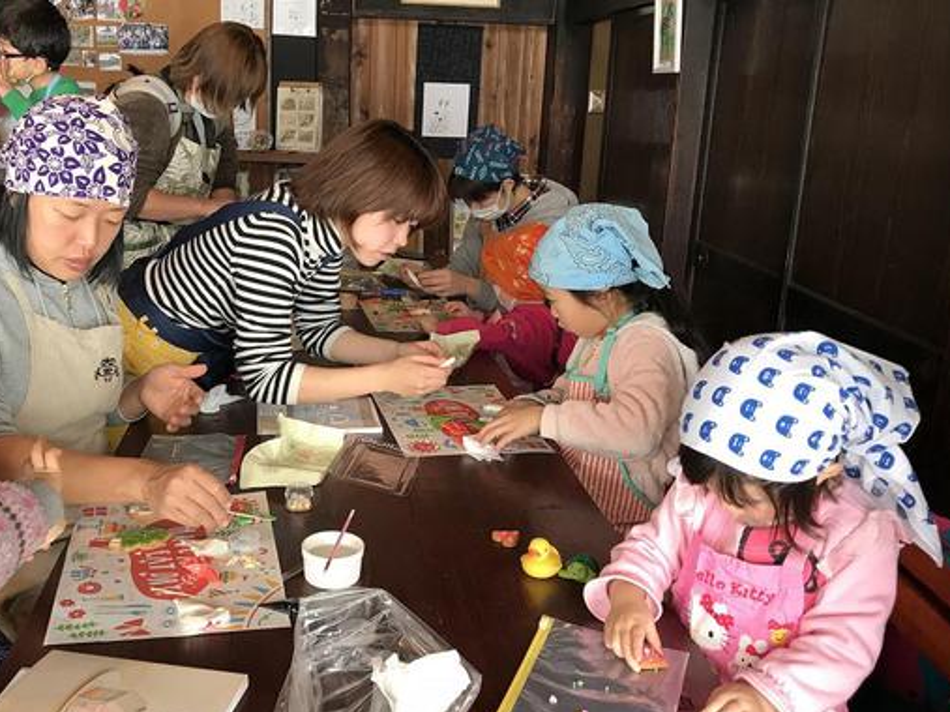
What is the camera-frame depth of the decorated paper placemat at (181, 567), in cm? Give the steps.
Edges: (52, 599), (283, 579)
True span across the line of sight ≈ 35.6 cm
Span in the image = √((283 - 52)² + (599 - 579)²) = 232 px
Focal length ≈ 960 px
Depth = focal length × true span / span in the image = 960 × 35.6 / 232 = 147.3 cm
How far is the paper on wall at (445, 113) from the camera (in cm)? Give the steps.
Edges: (445, 82), (445, 138)
True span across the line of sight ≈ 32.3 cm
Span in the image = 138 - 82 = 56 px
Depth = focal length × true span / span in the image = 960 × 32.3 / 56 = 553.7 cm
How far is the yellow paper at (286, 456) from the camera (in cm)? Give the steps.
Edges: (247, 452), (341, 452)
True span across the line of sight ≈ 18.8 cm
Span in the image = 341 - 247 = 94 px
Depth = focal length × true span / span in the image = 960 × 18.8 / 94 = 192.0 cm
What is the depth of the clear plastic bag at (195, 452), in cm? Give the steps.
Edges: (150, 437), (240, 465)
True span across the line of sight ≈ 19.7 cm
Span in the image = √((240 - 150)² + (465 - 437)²) = 94 px
Depth = focal length × true span / span in the image = 960 × 19.7 / 94 = 201.2 cm
